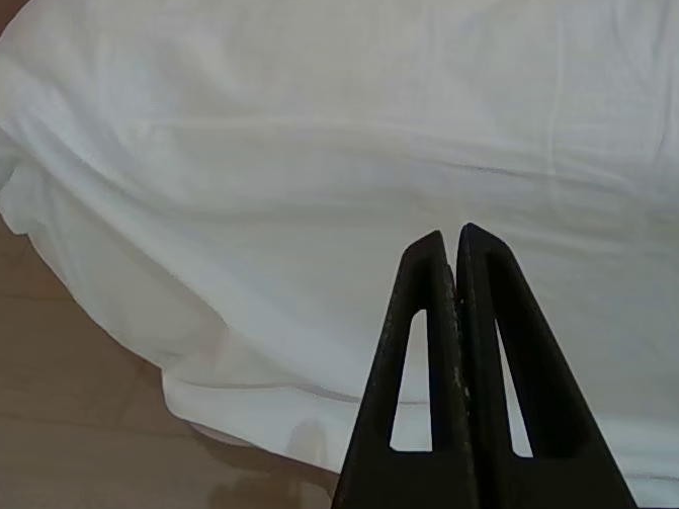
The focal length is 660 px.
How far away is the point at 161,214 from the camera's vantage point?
0.398 meters

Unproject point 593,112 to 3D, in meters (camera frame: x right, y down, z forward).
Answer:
(0.124, -0.069, 0.317)

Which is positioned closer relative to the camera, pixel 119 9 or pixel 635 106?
pixel 635 106

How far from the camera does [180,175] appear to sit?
38.4 cm

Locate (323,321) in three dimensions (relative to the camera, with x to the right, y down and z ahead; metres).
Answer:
(-0.010, 0.043, 0.424)

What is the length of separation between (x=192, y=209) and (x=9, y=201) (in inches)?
5.49

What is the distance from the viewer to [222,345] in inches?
17.32

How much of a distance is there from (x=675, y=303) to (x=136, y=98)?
0.319 m

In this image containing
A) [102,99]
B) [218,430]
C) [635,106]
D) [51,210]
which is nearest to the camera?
[635,106]

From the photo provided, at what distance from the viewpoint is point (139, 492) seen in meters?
0.815

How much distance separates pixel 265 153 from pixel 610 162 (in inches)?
7.01

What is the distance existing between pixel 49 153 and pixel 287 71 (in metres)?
0.146

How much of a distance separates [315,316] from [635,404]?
216 millimetres

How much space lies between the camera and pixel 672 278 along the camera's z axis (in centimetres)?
33.7

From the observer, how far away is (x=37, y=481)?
84.8cm

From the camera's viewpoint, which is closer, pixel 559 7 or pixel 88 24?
pixel 559 7

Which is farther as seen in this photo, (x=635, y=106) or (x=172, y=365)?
(x=172, y=365)

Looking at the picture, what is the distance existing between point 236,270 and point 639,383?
25.9 centimetres

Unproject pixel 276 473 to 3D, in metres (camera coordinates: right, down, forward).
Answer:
(-0.076, 0.268, 0.807)

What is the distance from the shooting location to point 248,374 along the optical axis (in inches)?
18.00

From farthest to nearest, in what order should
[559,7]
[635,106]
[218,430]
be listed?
[218,430] → [559,7] → [635,106]

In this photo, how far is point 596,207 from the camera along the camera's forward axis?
12.67 inches

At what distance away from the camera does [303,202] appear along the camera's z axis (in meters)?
0.371
